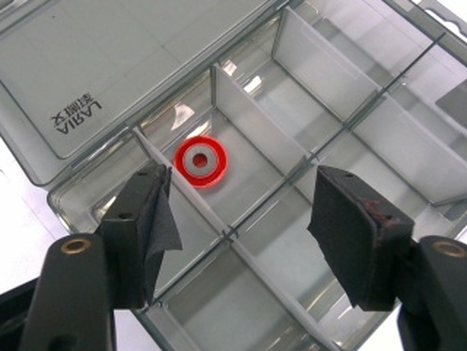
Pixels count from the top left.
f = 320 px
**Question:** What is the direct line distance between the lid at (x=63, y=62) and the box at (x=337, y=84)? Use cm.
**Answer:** Close to 16.3 centimetres.

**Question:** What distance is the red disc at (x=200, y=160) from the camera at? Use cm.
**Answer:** 17.4 centimetres, roughly.

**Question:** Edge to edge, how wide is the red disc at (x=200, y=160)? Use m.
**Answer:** It's about 0.029 metres across.

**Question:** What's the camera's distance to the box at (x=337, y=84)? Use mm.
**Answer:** It's 166 millimetres away.

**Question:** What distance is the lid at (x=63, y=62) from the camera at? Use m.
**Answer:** I'd say 0.197 metres.

